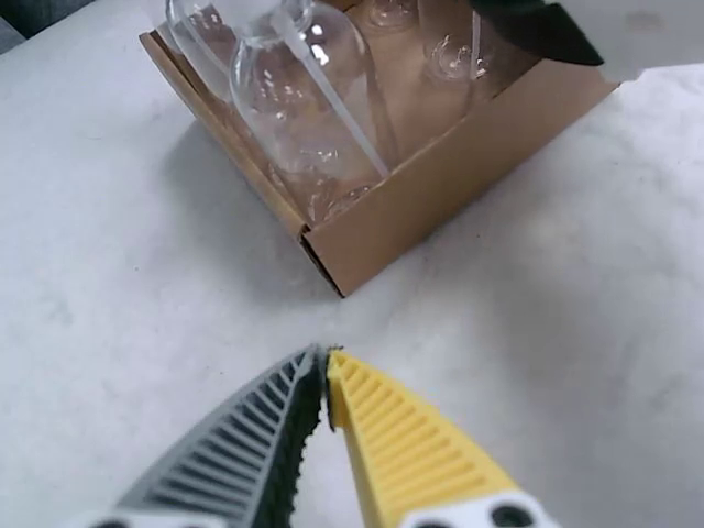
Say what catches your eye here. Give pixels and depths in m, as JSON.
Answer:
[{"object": "cardboard box", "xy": [440, 187], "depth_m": 0.193}, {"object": "white table", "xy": [133, 276], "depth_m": 0.261}]

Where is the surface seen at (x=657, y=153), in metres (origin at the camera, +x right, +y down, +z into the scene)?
(0.119, -0.044, 0.196)

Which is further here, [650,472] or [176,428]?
[176,428]

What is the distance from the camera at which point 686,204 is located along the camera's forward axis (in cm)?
18.3

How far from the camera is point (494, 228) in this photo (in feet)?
0.660

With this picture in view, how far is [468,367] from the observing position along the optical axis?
182 millimetres

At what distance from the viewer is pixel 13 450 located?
233 mm

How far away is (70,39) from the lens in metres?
0.388

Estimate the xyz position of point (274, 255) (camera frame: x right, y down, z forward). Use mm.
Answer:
(-38, -5, 238)

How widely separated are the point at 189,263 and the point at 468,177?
144 mm

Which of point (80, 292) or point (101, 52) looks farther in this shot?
point (101, 52)

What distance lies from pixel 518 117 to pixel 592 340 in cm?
8.8

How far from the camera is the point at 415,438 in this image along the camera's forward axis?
0.096m

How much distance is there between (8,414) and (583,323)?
26.5cm

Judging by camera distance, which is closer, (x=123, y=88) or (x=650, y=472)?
(x=650, y=472)

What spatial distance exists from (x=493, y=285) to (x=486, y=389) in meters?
0.040

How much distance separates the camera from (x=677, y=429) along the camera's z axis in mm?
152

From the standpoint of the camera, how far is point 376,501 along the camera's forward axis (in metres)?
0.081
